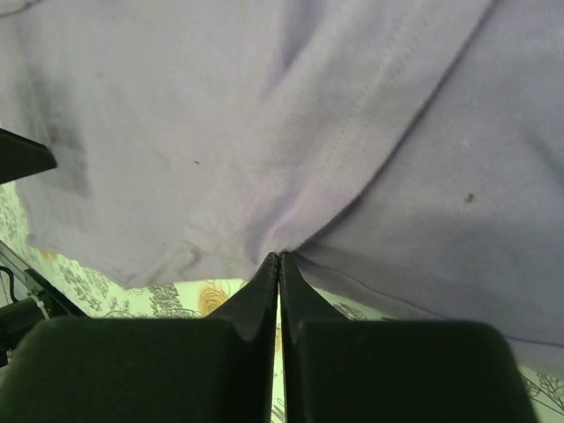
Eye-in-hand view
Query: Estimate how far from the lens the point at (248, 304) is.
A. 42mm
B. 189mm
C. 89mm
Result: C. 89mm
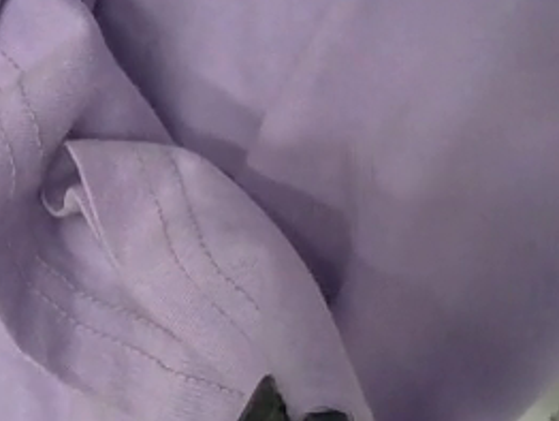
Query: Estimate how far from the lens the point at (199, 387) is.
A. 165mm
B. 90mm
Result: A. 165mm
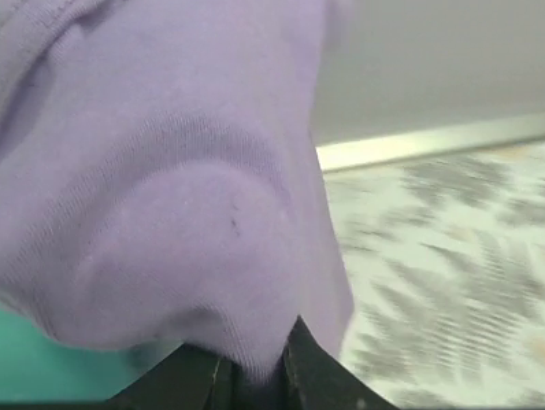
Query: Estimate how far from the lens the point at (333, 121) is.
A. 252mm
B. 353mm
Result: B. 353mm
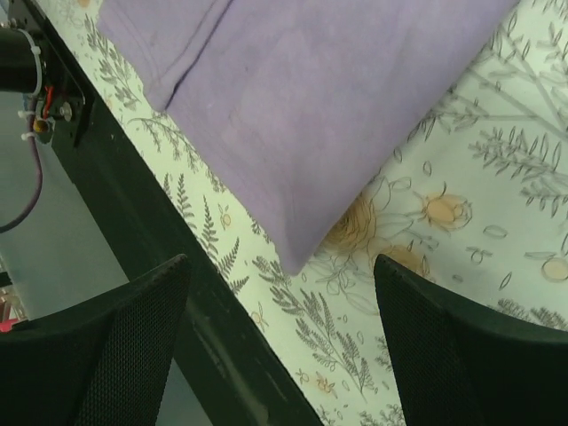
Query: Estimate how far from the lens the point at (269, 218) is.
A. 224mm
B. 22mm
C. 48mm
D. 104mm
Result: A. 224mm
